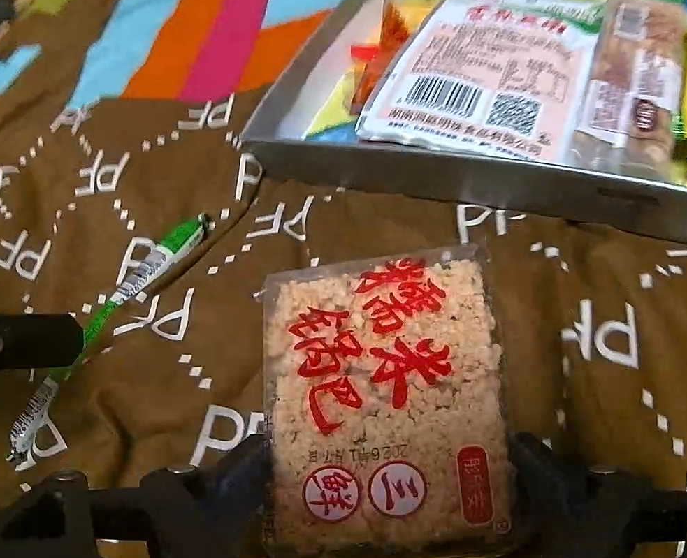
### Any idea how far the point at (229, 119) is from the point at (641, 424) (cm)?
26.3 cm

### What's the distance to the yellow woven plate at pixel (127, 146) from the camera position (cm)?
No yellow woven plate in this image

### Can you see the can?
No

